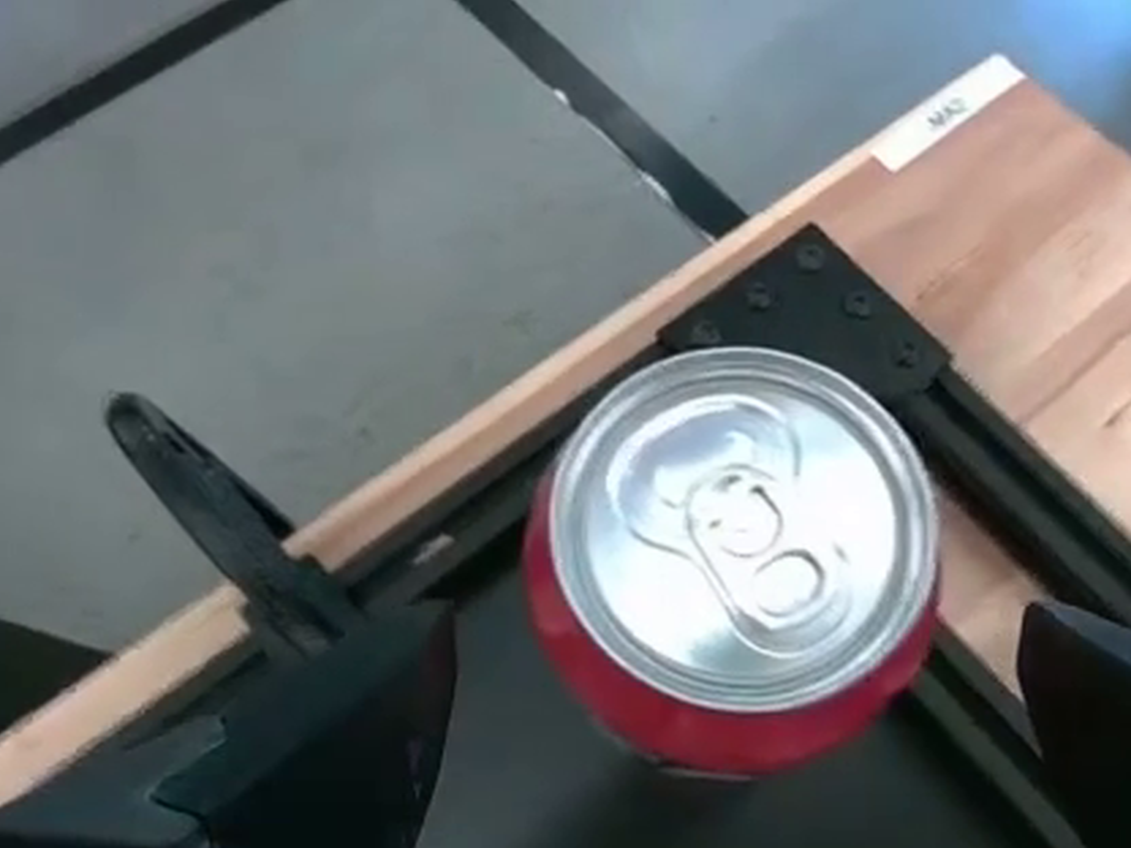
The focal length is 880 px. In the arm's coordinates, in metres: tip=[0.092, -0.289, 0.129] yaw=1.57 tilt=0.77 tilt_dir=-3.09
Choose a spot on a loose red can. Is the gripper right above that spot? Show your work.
Loose red can: pixel (729, 553)
Going straight down, the gripper lands at: (735, 647)
Offset right in the image ≈ 0.000 m
Offset up in the image ≈ 0.012 m
Image right, in the arm's axes = (cos(yaw), sin(yaw)) = (cos(1.57), sin(1.57)) = (0.001, 1.000)
Image up, in the arm's axes = (-sin(yaw), cos(yaw)) = (-1.000, 0.001)
Move = offset right * image right + offset up * image up = 0.000 * (0.001, 1.000) + 0.012 * (-1.000, 0.001) = (-0.012, 0.000) m
New position = tip + move = (0.092, -0.289) + (-0.012, 0.000) = (0.080, -0.289) m
Length of the move = sqrt((-0.012)^2 + 0.000^2) = 0.012 m
Lined up (within 0.02 m)? 0.012 < 0.02, so yes
